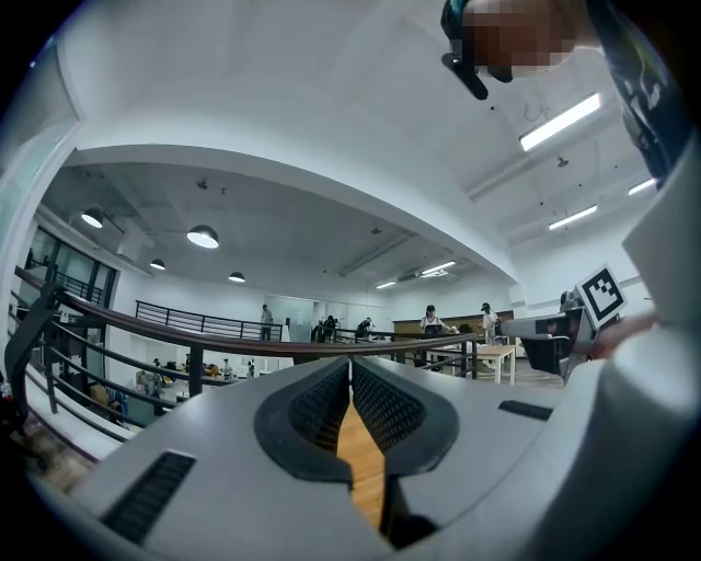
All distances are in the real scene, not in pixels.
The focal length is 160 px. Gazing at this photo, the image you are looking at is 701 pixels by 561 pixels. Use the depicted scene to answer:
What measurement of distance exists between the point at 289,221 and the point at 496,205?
4.680 m

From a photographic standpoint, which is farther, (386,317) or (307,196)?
(386,317)

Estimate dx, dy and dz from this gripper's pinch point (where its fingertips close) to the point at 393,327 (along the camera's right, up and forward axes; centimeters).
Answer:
(166.7, -180.5, 578.2)

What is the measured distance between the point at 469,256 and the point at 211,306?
6996mm

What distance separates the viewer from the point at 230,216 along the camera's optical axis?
11.083ft

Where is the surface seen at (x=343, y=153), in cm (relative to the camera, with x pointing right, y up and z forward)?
(-4.7, 110.6, 128.7)

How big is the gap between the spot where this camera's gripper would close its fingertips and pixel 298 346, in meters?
0.811

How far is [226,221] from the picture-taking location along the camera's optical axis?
139.74 inches

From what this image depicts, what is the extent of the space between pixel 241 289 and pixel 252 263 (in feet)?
3.290

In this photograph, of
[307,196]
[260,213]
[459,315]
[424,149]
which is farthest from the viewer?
[459,315]

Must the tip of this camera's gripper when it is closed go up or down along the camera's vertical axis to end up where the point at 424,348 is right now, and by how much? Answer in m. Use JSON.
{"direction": "down", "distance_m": 0.523}

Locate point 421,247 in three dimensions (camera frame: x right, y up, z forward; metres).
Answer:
(2.078, 0.863, 4.487)

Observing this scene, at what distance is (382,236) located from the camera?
430.8 cm

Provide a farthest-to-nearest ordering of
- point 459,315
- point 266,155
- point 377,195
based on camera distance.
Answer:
1. point 459,315
2. point 377,195
3. point 266,155

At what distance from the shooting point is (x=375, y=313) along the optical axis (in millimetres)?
6016

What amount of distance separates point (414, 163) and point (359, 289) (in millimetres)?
4940

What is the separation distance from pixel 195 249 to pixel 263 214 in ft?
10.816

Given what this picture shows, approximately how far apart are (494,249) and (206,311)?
316.81 inches

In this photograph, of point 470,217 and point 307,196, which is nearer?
point 470,217

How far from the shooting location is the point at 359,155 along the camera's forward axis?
139.1 centimetres

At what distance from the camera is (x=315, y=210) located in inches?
135.25

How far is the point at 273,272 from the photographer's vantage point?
5.591 meters

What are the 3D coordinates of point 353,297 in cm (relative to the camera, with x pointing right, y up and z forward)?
(17.7, -78.5, 632.1)

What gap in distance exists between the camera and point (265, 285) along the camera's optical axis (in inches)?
212.77

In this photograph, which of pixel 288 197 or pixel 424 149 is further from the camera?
pixel 288 197

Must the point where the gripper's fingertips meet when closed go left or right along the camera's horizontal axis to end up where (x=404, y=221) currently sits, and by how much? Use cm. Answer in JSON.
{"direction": "right", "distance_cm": 55.5}

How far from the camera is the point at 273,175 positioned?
1067mm
